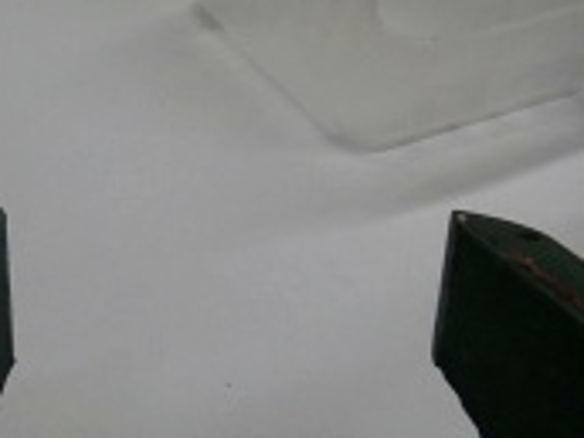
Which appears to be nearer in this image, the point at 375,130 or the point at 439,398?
the point at 439,398

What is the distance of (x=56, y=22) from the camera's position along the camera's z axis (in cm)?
30.7

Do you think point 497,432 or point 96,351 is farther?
point 96,351

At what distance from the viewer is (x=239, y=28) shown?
12.33 inches

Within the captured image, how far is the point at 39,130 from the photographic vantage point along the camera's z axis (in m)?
0.252

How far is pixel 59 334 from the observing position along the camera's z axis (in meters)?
0.193

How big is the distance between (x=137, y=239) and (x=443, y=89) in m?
0.124

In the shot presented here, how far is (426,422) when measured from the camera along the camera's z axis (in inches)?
8.00

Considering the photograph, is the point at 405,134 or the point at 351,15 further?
the point at 405,134

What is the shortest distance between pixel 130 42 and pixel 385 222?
0.135 meters

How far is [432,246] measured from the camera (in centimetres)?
25.6

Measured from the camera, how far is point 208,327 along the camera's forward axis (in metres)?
0.208

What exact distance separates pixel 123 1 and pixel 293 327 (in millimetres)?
193

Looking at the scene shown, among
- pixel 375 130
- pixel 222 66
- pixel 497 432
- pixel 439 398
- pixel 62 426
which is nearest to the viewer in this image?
pixel 497 432

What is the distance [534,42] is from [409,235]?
93 mm

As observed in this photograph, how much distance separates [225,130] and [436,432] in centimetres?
13.3

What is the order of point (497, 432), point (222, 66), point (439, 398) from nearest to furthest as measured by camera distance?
point (497, 432) → point (439, 398) → point (222, 66)

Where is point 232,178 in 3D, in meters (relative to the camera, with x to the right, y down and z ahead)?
(-0.022, -0.014, 0.257)

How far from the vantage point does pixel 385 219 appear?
0.261 metres

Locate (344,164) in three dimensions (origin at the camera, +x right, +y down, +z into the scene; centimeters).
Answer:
(1.8, -2.0, 27.8)

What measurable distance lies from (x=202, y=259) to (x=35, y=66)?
4.64 inches

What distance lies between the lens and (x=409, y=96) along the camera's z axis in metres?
0.267

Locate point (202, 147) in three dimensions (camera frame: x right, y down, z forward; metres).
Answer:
(-0.033, -0.026, 0.266)
